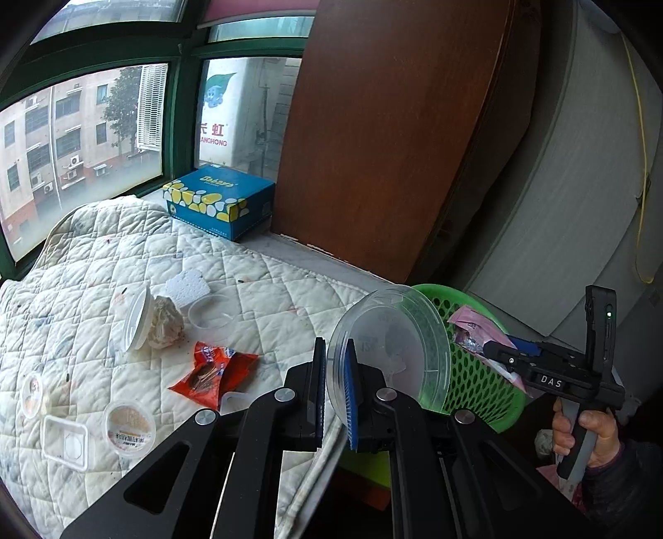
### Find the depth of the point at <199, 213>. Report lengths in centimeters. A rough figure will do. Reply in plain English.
The distance between the lens and the point at <199, 213> is 46 centimeters.

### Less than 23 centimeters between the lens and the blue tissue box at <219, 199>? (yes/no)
no

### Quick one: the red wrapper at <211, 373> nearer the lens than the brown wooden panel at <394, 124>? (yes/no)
yes

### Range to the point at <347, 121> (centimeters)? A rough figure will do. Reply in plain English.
The point at <347, 121> appears at a camera distance of 35 centimeters.

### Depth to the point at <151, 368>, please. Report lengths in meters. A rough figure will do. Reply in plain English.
The point at <151, 368> lies at roughly 0.26 meters from the camera.

